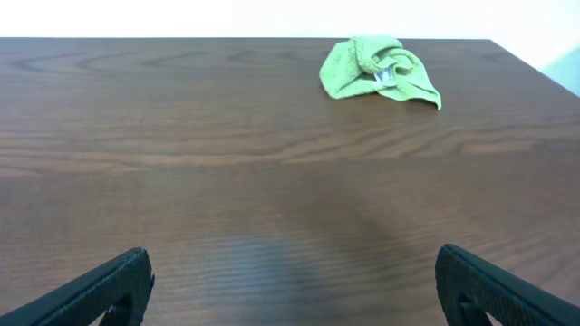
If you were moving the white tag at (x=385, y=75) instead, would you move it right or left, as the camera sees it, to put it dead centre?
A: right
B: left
B

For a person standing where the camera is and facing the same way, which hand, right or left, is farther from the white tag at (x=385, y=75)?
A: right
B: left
B

